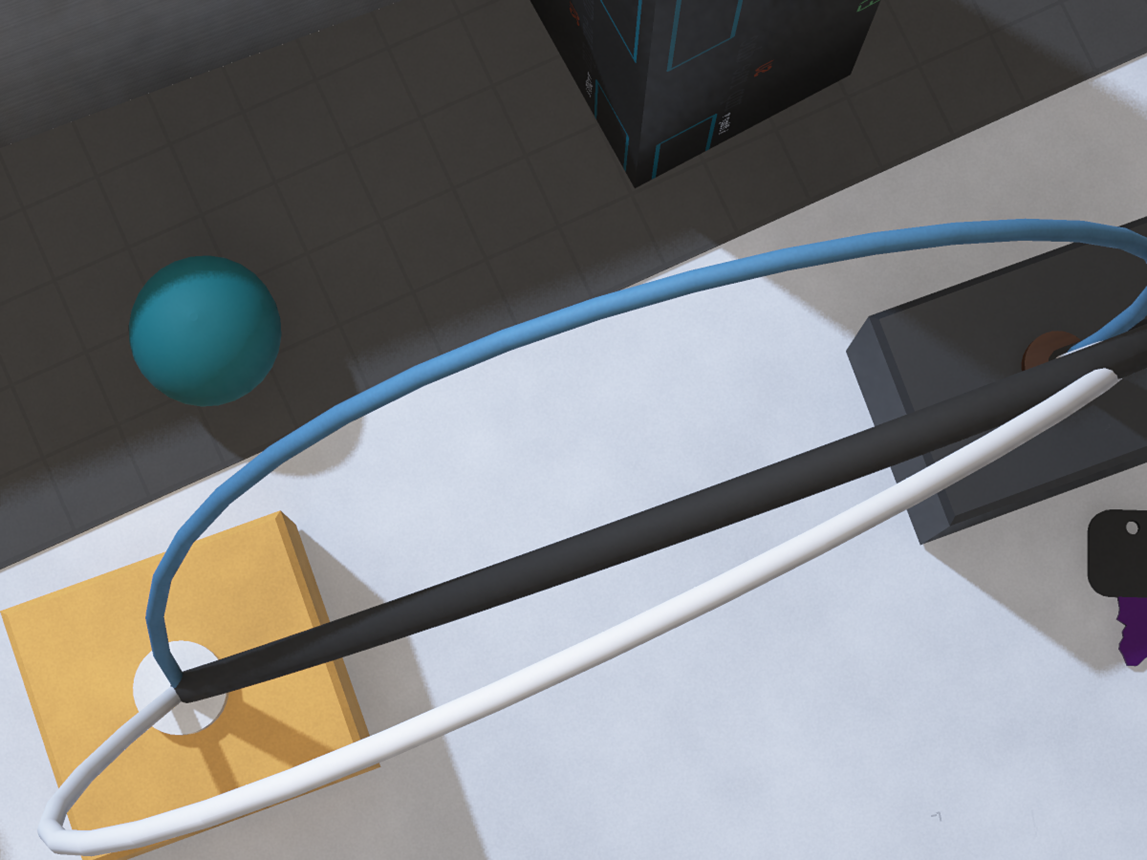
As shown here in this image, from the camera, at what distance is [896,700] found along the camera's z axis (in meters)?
0.701

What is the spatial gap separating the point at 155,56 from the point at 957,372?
244mm

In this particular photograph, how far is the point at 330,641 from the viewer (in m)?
0.562

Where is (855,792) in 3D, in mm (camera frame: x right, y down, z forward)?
(81, 104, 698)

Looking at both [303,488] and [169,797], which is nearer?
[169,797]

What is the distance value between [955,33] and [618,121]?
0.376 feet

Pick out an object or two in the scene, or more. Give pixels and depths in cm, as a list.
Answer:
- key [1121, 573]: 70.3 cm

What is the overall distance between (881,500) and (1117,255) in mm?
240

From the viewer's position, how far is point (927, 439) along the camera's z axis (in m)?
0.489

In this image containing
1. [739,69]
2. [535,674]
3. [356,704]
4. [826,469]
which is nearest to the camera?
[535,674]

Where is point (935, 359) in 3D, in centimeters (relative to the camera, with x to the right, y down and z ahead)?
(9.7, -1.9, 65.5)

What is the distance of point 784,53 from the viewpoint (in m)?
0.655

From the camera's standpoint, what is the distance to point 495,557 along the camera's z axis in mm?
707

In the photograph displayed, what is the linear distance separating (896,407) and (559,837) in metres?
0.156

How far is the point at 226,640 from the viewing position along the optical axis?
66.1 cm

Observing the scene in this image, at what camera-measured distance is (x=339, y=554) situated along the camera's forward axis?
0.707 m

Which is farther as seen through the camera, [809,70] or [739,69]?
[809,70]

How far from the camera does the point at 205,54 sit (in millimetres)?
711
